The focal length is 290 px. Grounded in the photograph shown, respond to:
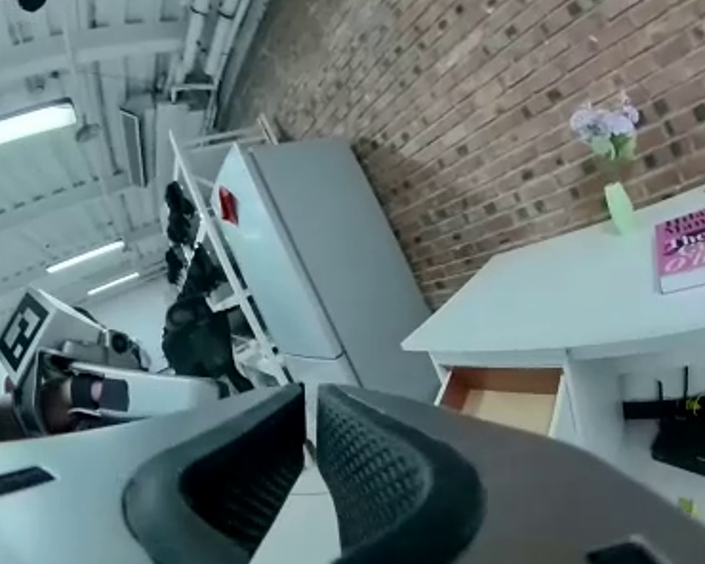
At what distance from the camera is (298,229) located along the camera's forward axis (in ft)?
3.391

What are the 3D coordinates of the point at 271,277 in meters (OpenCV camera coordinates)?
(-0.331, -0.015, 1.141)

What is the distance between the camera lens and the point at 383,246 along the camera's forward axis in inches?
50.90

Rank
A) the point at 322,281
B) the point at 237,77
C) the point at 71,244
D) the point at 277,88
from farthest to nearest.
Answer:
the point at 71,244, the point at 237,77, the point at 277,88, the point at 322,281

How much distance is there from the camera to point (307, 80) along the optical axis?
1.350 metres

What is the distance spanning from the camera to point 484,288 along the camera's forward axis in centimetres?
84.9

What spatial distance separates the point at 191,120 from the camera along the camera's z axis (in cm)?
201.0

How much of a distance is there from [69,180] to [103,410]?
362.3 cm

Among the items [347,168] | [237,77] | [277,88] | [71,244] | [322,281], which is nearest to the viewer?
[322,281]

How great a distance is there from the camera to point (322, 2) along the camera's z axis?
102.8 centimetres

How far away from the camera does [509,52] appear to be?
2.347 feet

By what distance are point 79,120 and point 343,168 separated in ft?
6.739

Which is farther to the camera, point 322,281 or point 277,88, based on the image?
point 277,88

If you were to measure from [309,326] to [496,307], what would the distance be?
658mm

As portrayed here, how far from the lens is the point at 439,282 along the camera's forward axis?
54.14 inches

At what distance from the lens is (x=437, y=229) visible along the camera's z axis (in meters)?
1.254

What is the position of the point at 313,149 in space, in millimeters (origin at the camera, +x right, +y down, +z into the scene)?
(-162, -575, 1146)

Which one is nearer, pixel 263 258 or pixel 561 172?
pixel 561 172

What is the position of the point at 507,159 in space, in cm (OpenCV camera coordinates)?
(56.4, -41.7, 91.1)

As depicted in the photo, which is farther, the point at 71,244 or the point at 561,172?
the point at 71,244

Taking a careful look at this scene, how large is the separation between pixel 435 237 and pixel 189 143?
1.444m

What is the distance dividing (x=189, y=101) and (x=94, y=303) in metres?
3.569

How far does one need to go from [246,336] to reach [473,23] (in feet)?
7.388
